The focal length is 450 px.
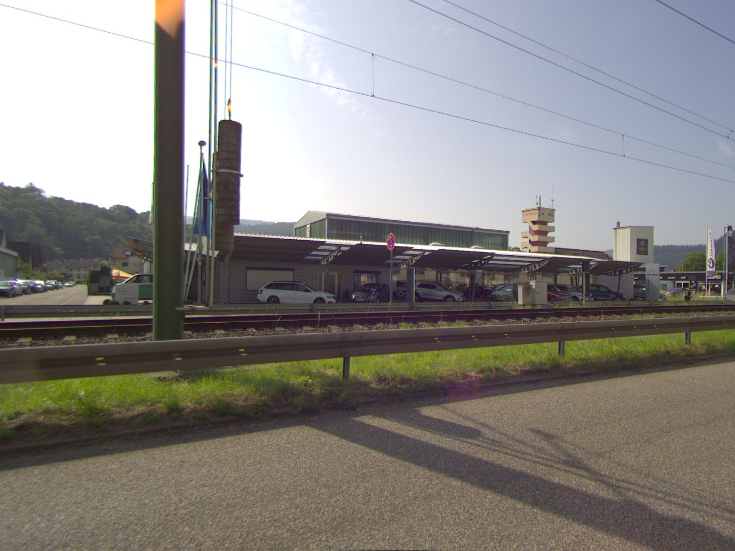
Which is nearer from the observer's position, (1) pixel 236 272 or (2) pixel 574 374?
(2) pixel 574 374

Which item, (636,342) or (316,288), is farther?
(316,288)

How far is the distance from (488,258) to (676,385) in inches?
1192

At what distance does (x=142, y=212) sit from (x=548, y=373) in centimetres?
670

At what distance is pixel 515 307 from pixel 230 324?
10105mm

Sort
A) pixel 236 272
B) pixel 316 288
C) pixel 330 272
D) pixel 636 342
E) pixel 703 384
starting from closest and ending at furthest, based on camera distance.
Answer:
1. pixel 703 384
2. pixel 636 342
3. pixel 316 288
4. pixel 236 272
5. pixel 330 272

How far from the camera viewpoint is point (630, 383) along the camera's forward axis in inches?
245

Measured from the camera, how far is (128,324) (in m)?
9.03

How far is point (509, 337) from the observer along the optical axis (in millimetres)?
6899

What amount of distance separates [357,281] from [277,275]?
605 cm

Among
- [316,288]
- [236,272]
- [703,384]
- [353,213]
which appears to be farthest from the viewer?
[353,213]

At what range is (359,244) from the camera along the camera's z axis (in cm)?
2851

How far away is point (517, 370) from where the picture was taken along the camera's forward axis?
6469 mm

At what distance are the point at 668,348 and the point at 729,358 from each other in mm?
1097

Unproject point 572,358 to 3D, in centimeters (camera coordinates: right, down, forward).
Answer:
(333, 129, 715)

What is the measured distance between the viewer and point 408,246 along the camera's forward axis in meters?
29.4

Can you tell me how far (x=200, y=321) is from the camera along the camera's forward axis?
9.56 m

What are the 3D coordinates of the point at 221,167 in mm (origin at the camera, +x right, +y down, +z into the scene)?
(-2208, -1574, 7050)

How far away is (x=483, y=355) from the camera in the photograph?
287 inches

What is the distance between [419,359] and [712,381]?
438 cm

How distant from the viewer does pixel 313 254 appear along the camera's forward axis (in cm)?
3088

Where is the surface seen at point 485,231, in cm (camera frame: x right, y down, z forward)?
(1450, -518, 5460)

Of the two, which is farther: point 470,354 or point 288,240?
point 288,240
